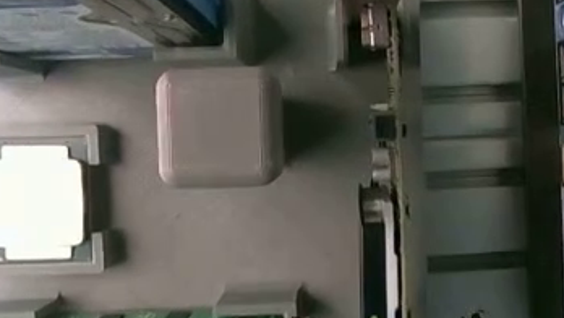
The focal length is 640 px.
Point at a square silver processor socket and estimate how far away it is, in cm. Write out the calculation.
Position in the image: (219, 116)
Opposite edges: (158, 128), (282, 128)
Size in pixels = 282 - 158 = 124 px
Actual size ≈ 3.0 cm
Distance from the camera = focal length * actual size / size in pixels = 640 * 3.0 / 124 = 15.5 cm
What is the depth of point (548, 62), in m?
0.284
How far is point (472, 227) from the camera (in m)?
0.302
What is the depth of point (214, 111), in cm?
15.3
